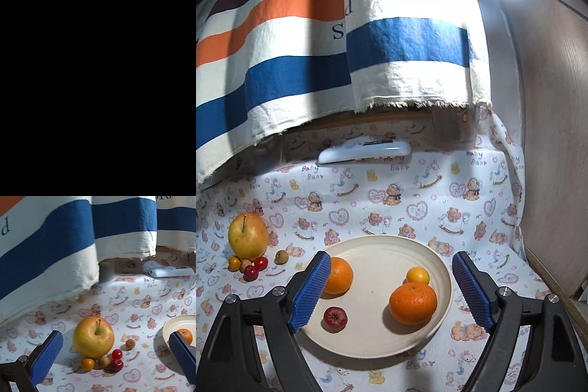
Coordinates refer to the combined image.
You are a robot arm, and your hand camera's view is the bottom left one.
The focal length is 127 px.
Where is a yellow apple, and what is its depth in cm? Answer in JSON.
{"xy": [93, 337], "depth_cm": 23.1}
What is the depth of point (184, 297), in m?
0.36
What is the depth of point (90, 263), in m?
0.15
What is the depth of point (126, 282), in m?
0.28
